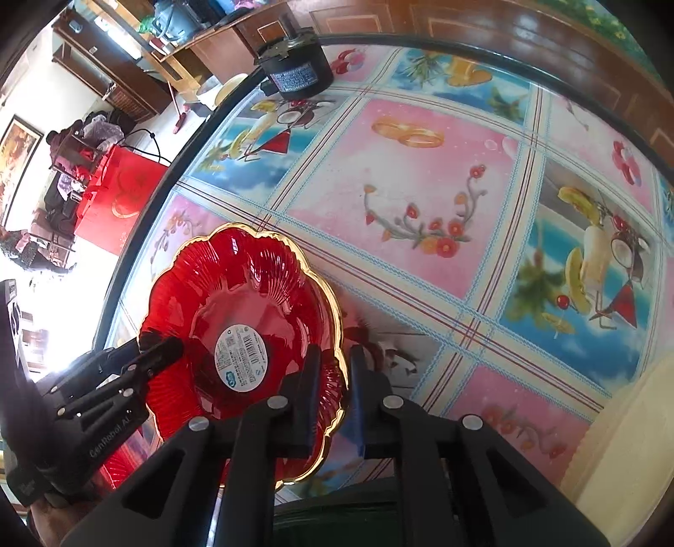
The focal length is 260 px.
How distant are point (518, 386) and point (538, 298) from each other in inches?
1.96

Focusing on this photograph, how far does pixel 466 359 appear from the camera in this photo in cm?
11.9

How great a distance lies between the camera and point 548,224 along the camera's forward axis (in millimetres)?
117

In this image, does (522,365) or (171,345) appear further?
(171,345)

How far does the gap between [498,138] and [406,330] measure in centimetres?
15.4

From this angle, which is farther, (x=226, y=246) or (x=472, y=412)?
(x=226, y=246)

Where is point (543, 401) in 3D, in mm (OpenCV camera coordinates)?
(116, 65, 98)

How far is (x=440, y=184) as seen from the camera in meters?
0.145

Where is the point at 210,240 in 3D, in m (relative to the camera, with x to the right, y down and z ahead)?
(-0.081, -0.029, 0.153)

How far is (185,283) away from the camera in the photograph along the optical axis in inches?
6.36

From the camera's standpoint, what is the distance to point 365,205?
6.19 inches

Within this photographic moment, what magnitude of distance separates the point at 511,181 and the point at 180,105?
9.718 feet

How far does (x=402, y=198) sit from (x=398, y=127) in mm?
67

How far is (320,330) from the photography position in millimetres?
128

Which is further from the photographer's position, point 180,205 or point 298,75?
point 180,205

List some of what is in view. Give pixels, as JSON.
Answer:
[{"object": "dark green dish", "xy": [337, 513]}]

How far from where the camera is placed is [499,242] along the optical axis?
127 mm

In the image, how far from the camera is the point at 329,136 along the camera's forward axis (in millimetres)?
182
